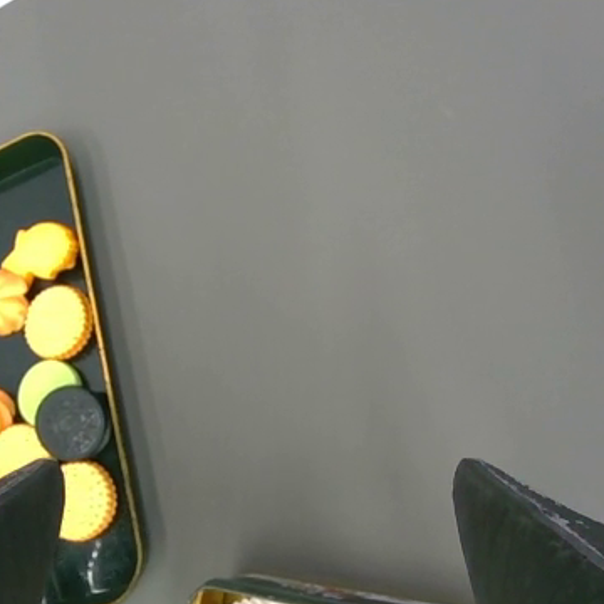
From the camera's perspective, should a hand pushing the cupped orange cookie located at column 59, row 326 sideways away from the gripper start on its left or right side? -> right
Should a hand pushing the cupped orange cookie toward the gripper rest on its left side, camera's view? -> yes
